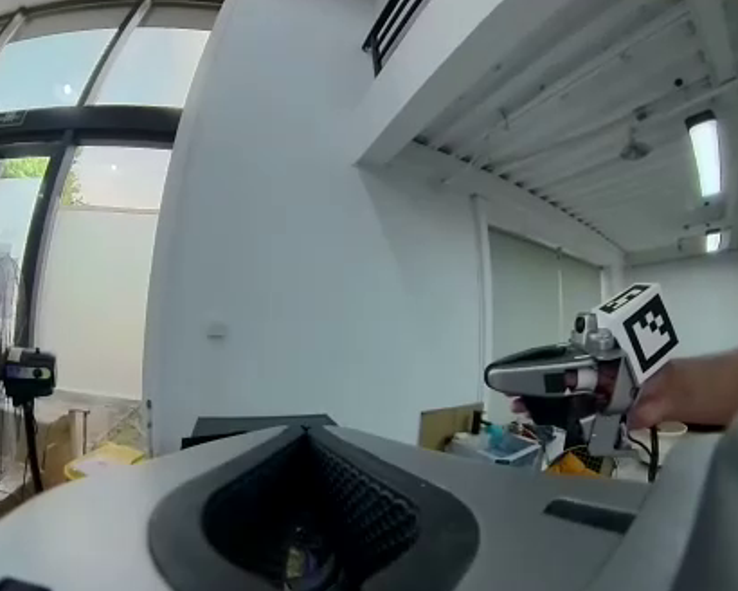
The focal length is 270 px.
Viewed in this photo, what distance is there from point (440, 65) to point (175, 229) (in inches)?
59.69

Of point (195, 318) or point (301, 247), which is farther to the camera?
point (301, 247)

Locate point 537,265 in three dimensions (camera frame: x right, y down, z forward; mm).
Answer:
(1899, -324, 2926)

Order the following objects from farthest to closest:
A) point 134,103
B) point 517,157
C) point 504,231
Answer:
point 504,231 → point 517,157 → point 134,103

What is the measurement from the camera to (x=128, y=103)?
127.5 cm

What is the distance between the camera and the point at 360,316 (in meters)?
1.653

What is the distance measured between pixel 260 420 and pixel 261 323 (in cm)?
51.3

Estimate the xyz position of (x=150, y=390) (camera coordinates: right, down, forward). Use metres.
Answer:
(-1.072, 0.490, 1.046)

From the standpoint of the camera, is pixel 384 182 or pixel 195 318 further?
pixel 384 182

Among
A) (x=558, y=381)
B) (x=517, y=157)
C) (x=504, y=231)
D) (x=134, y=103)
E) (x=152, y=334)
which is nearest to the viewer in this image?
(x=558, y=381)

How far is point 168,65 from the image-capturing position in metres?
1.425

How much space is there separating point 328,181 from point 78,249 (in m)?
1.709

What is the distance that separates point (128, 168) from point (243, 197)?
96.7 cm

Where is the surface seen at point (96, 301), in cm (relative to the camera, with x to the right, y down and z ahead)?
(-164.9, 4.3, 115.7)

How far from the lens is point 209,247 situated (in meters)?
1.262

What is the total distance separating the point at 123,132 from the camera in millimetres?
1217

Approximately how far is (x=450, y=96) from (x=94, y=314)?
2.369 metres

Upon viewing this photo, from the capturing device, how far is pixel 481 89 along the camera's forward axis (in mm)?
1379

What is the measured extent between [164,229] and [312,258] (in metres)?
0.835

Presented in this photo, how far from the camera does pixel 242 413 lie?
1272mm

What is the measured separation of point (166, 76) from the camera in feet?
4.651

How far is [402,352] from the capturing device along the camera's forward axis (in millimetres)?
1778

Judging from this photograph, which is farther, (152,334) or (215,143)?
(215,143)
